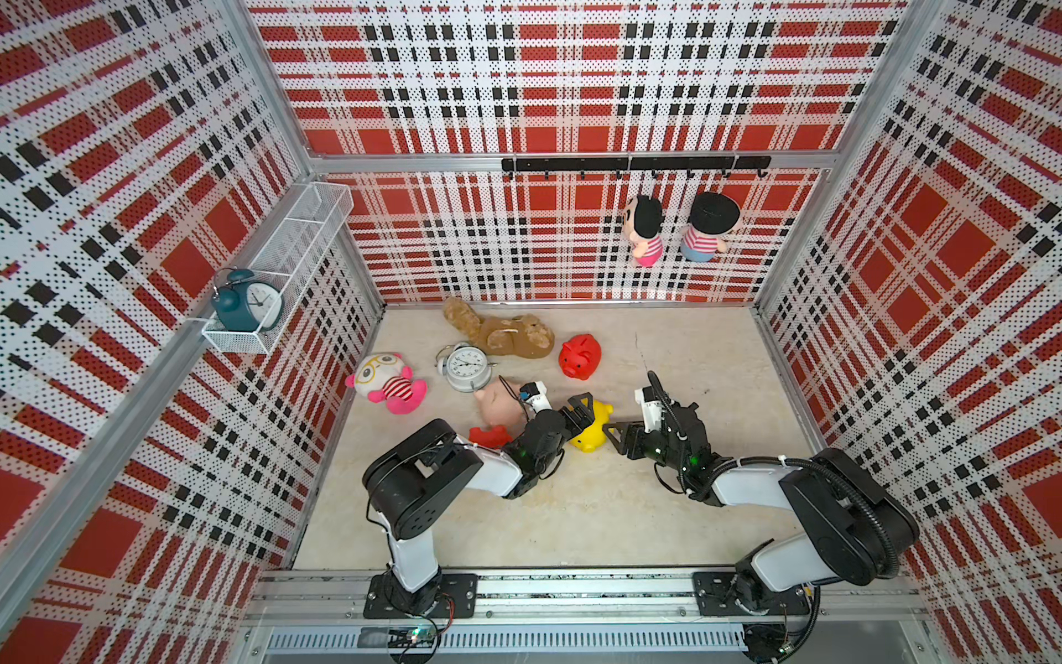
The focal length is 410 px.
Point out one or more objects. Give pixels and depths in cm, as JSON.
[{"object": "brown plush dog", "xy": [521, 336], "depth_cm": 104.0}, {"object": "silver alarm clock", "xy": [465, 366], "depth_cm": 104.7}, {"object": "white wire shelf basket", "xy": [295, 251], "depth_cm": 82.1}, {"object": "teal alarm clock", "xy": [243, 303], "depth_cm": 62.2}, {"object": "doll with pink shirt", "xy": [642, 214], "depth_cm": 98.8}, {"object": "aluminium front rail", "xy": [521, 617], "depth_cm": 73.6}]
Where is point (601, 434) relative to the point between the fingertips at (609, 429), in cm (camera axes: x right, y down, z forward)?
-1.9, 0.7, -1.7
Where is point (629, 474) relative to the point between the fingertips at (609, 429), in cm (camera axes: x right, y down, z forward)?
4.6, 10.3, 1.0
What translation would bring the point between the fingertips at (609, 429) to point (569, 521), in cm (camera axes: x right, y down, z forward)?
-9.0, 17.8, -5.9
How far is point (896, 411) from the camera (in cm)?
79.5
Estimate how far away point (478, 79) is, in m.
0.799
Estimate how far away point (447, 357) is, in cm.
104.5
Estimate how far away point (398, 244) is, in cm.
111.4
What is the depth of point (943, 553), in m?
0.703
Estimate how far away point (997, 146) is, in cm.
61.0
